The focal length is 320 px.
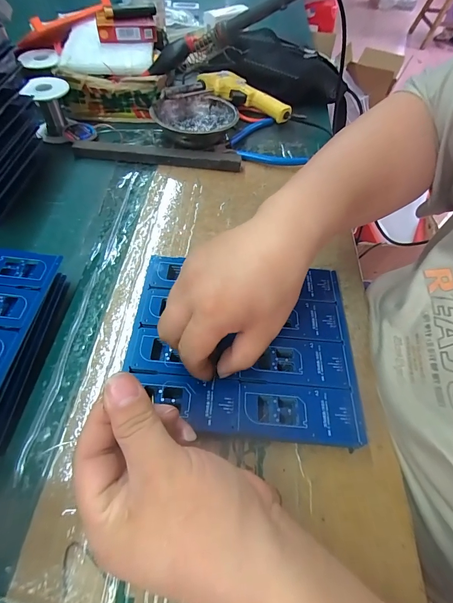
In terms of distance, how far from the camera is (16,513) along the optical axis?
0.763 feet

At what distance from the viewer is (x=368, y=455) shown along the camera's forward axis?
268mm

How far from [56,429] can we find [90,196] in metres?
0.279

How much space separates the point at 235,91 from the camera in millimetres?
494

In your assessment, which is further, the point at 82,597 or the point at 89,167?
the point at 89,167

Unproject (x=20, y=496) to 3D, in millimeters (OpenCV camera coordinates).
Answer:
(-147, 137, 238)

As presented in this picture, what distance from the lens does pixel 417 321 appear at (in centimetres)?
28.3

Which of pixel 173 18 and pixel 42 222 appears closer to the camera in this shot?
pixel 42 222

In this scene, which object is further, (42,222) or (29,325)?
(42,222)

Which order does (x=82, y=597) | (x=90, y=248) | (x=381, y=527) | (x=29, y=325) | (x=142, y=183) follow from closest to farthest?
(x=82, y=597) < (x=381, y=527) < (x=29, y=325) < (x=90, y=248) < (x=142, y=183)

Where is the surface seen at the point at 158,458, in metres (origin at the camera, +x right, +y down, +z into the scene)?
(-0.033, 0.075, 0.163)

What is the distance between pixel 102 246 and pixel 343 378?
0.932 feet

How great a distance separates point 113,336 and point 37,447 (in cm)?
10.2

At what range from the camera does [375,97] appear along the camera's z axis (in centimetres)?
153.3

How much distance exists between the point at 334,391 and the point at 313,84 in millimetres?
512

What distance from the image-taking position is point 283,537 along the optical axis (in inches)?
6.78

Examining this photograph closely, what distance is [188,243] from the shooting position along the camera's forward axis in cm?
36.8

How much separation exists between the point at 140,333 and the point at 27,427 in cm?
11.2

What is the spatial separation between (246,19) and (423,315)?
0.452 metres

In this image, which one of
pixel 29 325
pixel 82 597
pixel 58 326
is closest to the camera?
pixel 82 597

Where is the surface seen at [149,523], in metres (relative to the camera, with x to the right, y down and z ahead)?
(-0.035, 0.099, 0.154)

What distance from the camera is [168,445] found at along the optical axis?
17.0 cm

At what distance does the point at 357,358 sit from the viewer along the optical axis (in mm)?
312
